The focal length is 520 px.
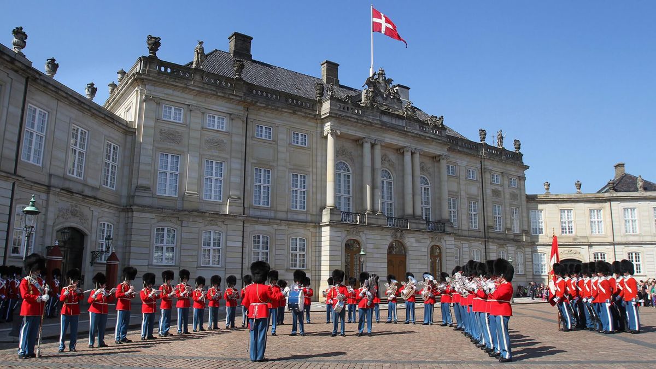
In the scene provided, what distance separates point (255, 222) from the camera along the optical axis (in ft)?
104

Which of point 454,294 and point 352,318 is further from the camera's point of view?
point 352,318

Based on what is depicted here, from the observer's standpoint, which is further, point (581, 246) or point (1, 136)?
point (581, 246)

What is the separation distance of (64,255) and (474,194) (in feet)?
107

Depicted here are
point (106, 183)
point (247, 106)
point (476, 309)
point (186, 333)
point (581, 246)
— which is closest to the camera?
point (476, 309)

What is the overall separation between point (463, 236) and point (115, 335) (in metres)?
33.2

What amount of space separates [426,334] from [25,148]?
17670mm

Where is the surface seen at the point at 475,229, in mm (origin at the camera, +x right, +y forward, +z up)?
(12703, 45000, -3851)

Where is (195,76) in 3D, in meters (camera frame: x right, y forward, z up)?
(-7.68, 30.48, 6.30)

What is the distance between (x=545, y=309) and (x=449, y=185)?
15147 mm

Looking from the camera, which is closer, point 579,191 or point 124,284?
point 124,284

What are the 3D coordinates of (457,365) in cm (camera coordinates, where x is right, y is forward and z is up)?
(268, 1081, -374)

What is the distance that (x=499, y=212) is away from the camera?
4747 cm

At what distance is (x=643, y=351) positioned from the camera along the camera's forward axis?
12758mm

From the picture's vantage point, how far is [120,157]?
2806cm

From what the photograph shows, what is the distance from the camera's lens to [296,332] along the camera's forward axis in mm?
16984

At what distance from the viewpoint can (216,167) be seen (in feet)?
101

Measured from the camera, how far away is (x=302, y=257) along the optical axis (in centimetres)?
3359

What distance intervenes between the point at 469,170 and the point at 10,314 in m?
36.0

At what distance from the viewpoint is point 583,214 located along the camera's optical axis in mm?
50125

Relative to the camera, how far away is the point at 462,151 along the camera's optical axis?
44.5m

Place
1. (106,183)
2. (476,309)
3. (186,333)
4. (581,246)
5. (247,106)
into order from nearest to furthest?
(476,309) → (186,333) → (106,183) → (247,106) → (581,246)

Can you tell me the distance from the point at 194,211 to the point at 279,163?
670cm
